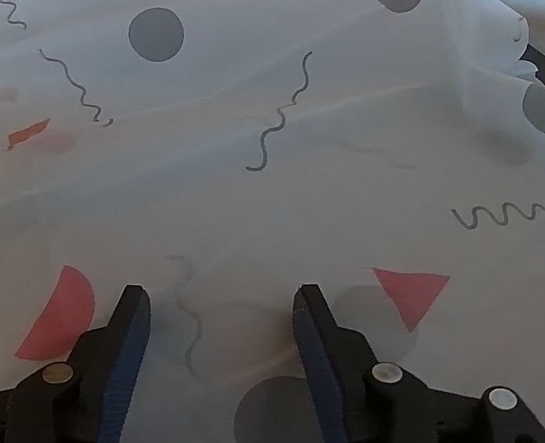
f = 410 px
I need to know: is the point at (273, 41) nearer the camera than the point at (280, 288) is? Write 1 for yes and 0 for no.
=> 0
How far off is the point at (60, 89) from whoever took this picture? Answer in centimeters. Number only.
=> 20.6
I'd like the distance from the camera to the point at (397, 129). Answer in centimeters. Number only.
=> 19.2
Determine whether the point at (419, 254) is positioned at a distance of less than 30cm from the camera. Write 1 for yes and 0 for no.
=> 1
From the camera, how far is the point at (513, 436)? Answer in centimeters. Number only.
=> 6.0
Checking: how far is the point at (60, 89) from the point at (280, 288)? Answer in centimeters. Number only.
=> 17.6
